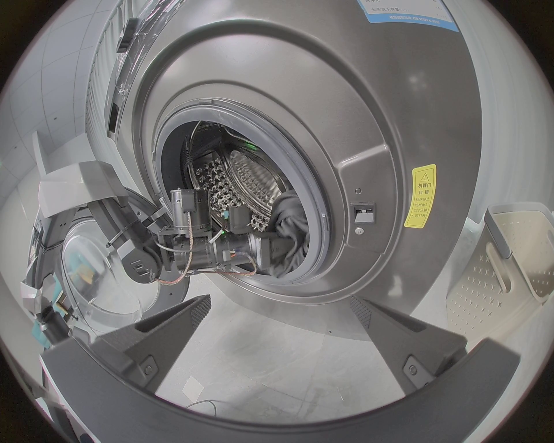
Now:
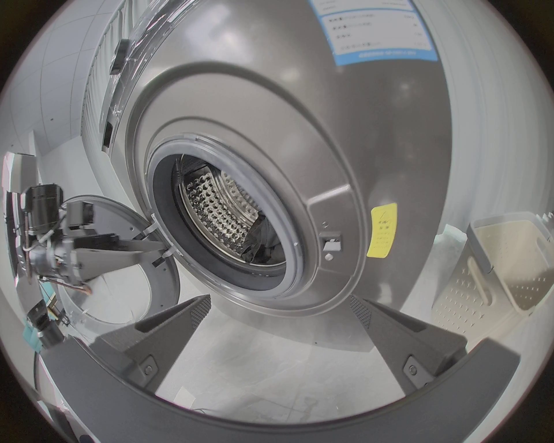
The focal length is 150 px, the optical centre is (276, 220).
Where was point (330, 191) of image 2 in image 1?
[365, 151]
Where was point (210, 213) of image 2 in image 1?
[220, 199]
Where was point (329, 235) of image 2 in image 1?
[361, 204]
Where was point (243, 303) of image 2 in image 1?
[256, 290]
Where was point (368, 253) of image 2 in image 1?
[405, 223]
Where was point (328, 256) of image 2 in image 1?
[358, 230]
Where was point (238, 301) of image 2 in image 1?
[251, 288]
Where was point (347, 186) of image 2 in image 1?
[384, 146]
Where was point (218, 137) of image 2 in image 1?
[238, 98]
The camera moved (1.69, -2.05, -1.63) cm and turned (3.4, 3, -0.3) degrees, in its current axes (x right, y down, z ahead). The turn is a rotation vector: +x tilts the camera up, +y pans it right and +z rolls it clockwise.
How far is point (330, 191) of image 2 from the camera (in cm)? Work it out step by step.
Match in image 1: (365, 151)
Lens distortion: too large to triangulate
Depth ≈ 11.5 cm
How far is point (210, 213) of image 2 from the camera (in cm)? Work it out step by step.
Match in image 1: (220, 199)
Lens distortion: small
Corrected for the turn = (220, 199) rotated by (-3.4, -3, 0.3) degrees = (211, 207)
Disparity in y = 207 - 213 = -6 px, too small to triangulate
Depth ≈ 51.4 cm
